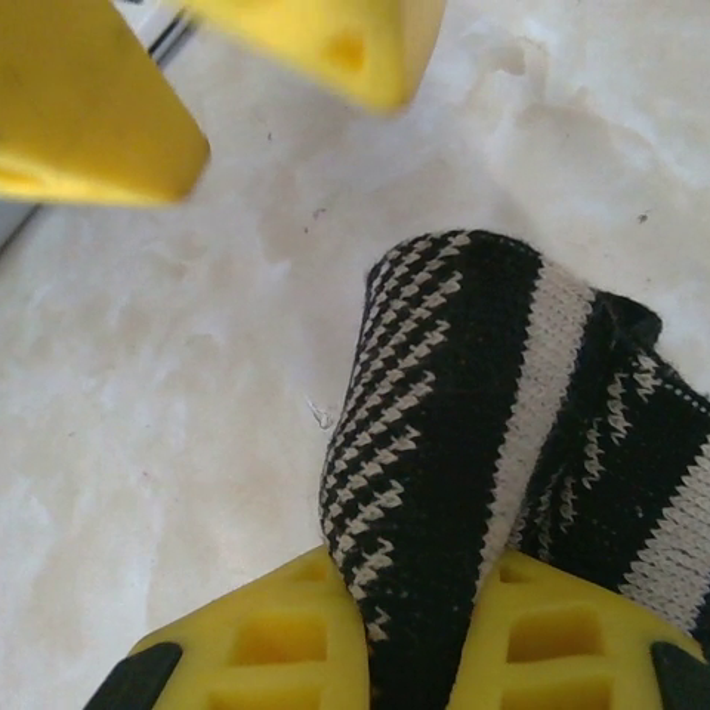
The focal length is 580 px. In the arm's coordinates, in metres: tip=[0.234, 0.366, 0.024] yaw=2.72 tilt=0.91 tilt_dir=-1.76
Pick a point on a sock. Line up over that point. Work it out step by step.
Sock: at (515, 414)
Where the gripper would land: (390, 581)
Offset right in the picture ≈ 0.023 m
Offset up in the picture ≈ 0.019 m
Picture right, in the arm's axes = (cos(yaw), sin(yaw)) = (cos(2.72), sin(2.72)) = (-0.912, 0.409)
Picture up, in the arm's axes = (-sin(yaw), cos(yaw)) = (-0.409, -0.912)
Move = offset right · picture right + offset up · picture up = 0.023 · (-0.912, 0.409) + 0.019 · (-0.409, -0.912) = (-0.029, -0.008) m
Goal = tip + move = (0.234, 0.366) + (-0.029, -0.008) = (0.205, 0.358) m
Length of the move = √((-0.029)² + (-0.008)²) = 0.030 m
Lined up before the move (within 0.02 m)? 0.030 ≥ 0.02, so no
